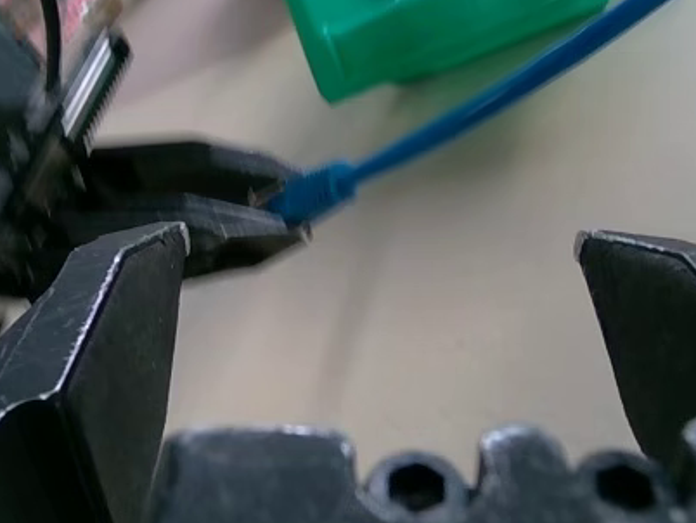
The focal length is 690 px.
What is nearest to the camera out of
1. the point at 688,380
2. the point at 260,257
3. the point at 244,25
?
the point at 688,380

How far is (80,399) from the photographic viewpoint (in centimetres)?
6.1

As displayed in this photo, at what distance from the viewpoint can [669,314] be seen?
0.081m

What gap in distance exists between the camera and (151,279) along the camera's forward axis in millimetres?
86

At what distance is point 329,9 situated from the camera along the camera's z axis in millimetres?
279

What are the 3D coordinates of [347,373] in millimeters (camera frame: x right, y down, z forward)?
(-1, 38, 236)

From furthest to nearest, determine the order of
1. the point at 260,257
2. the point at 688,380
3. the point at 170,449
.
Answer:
the point at 260,257 > the point at 688,380 > the point at 170,449

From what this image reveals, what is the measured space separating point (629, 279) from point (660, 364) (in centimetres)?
1.2

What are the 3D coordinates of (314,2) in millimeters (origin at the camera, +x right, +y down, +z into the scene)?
(-14, -106, 273)

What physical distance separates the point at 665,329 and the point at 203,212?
12.0 cm

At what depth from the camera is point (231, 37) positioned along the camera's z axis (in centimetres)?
43.9

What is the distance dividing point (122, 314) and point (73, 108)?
0.440ft

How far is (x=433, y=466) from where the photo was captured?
5.8 cm

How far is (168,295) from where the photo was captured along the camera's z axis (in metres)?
0.095

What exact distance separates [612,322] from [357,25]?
0.627 feet

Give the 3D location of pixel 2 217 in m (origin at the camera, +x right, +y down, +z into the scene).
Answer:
(-0.091, -0.012, 0.177)

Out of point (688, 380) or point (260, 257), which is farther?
point (260, 257)

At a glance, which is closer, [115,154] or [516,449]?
[516,449]

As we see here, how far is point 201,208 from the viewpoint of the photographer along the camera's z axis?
0.577 feet

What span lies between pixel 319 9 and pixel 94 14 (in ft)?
1.468

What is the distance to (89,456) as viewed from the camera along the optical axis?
0.062 m
